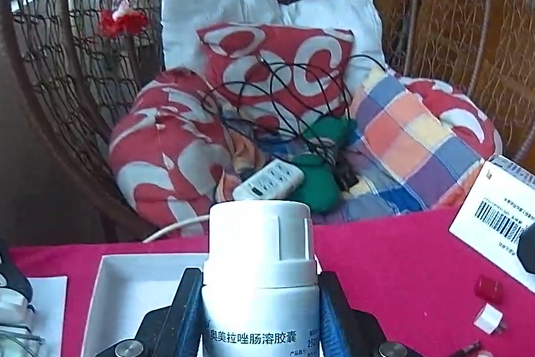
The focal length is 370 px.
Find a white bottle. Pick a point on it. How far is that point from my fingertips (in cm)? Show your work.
Where the fingertips would meet: at (258, 289), depth ~ 13.1 cm
White bottle: at (260, 305), depth ~ 9.4 cm
Ahead = object depth - fingertip depth = 9.4 - 13.1 = -3.7 cm
Right of the fingertips ~ 0.1 cm
Down from the fingertips ~ -0.5 cm
Distance = sqrt(ahead**2 + right**2 + down**2) = sqrt((-3.7)**2 + 0.1**2 + (-0.5)**2) = 3.7 cm
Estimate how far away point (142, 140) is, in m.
0.491
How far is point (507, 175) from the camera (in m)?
0.113
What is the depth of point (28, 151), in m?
0.665
